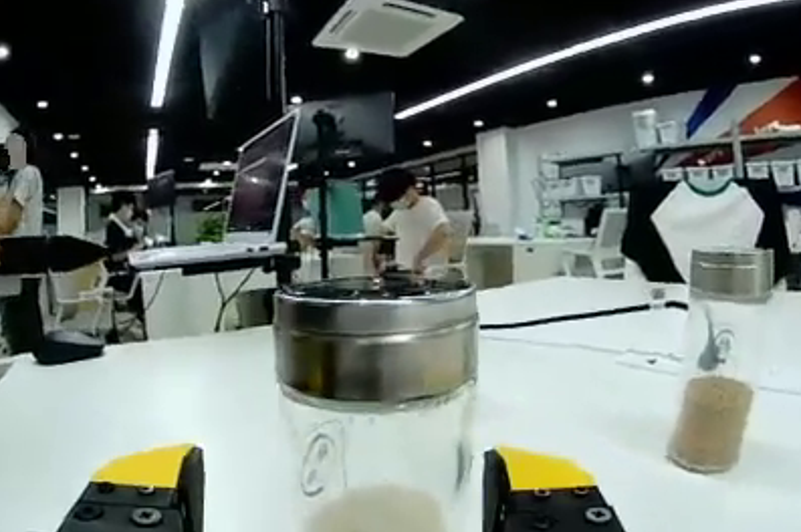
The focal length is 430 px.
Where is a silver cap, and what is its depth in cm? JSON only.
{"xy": [394, 337], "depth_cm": 8.8}
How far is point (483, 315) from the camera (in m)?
0.639
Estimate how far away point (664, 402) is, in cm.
24.3
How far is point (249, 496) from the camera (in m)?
0.198
